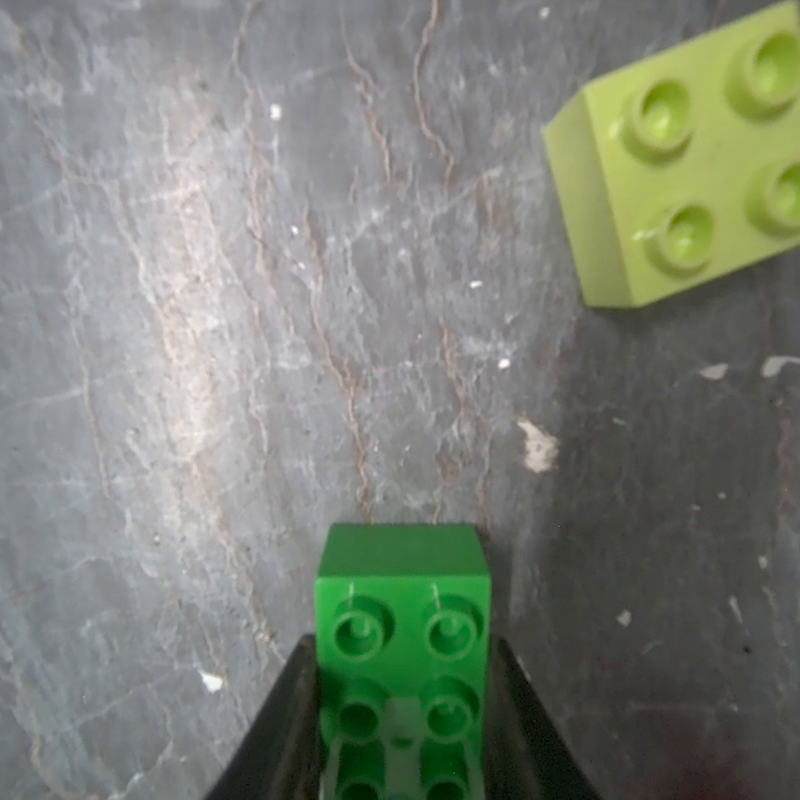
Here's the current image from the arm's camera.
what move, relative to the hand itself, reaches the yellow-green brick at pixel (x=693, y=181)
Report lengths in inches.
1.6 inches right, 3.4 inches up, 0.4 inches forward
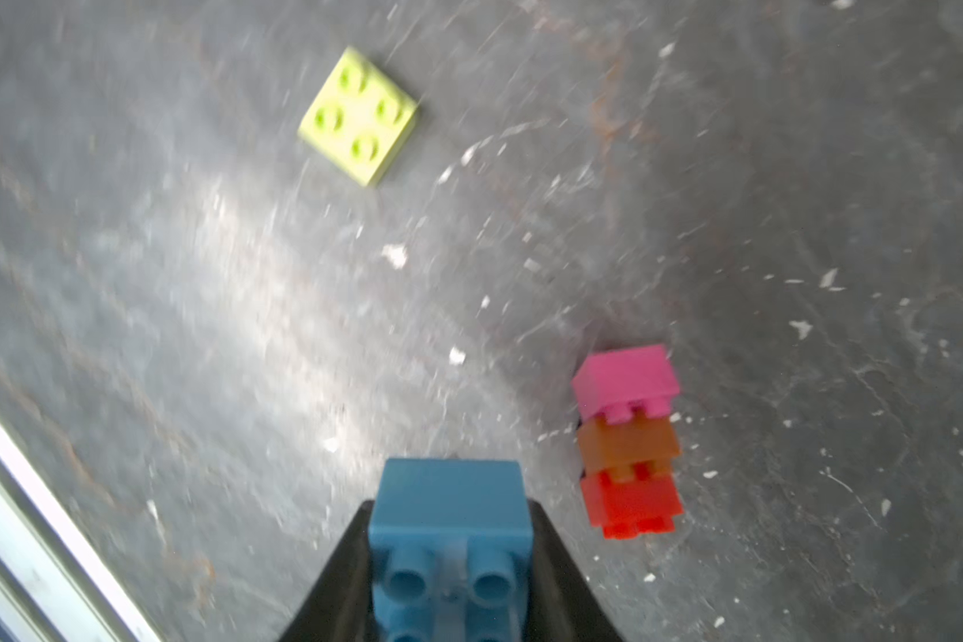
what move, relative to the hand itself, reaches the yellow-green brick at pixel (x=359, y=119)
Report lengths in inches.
1.5 inches left, 3.1 inches up, 3.7 inches forward
